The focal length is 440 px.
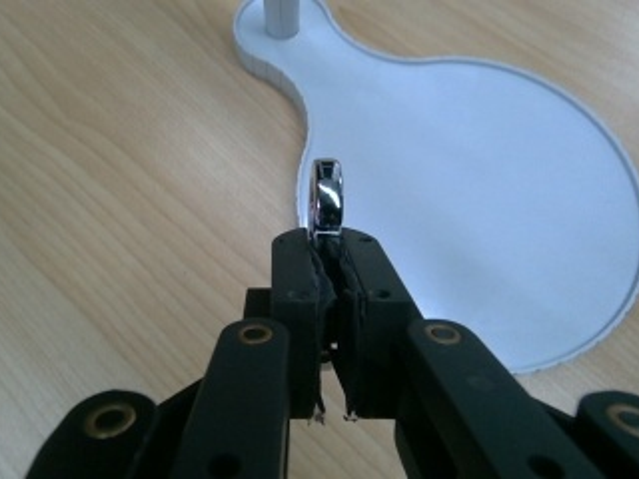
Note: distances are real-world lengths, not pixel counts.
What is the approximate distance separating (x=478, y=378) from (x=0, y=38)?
33.7 cm

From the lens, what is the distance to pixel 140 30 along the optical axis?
10.48 inches

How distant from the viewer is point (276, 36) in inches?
9.85

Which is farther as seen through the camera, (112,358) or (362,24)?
(362,24)

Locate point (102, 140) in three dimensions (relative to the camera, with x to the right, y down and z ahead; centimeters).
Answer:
(-12.4, -5.7, 23.9)

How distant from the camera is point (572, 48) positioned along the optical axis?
27.1 centimetres

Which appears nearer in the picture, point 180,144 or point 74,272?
point 74,272

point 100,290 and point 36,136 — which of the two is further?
point 36,136

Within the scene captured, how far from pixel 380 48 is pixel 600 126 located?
0.414 feet

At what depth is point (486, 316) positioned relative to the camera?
201 millimetres

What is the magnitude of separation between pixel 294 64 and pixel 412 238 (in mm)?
119

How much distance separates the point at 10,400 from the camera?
19.3 cm

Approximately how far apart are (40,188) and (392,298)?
8.98 inches

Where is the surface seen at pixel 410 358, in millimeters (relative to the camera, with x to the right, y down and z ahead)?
(15, 19, 72)

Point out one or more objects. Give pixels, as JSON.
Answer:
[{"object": "small shiny chrome ring", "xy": [328, 198]}]

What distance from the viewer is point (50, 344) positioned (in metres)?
0.202

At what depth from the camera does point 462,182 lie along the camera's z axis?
0.735 ft

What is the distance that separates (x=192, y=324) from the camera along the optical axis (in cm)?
20.8
